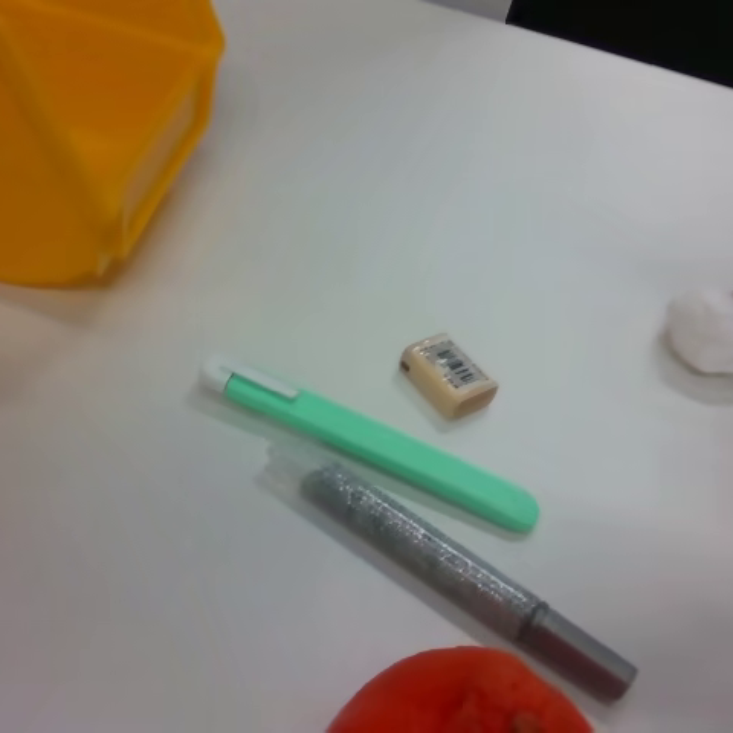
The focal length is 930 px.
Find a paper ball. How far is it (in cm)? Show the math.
Position in the image: (710, 329)
Endpoints: (706, 289), (706, 373)
Size in pixels = 373 - 289 = 84 px
True size ≈ 3.4 cm
Distance = focal length × true size / size in pixels = 930 × 3.4 / 84 = 37.6 cm
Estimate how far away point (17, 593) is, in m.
0.28
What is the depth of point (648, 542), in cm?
32.3
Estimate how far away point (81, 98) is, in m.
0.43
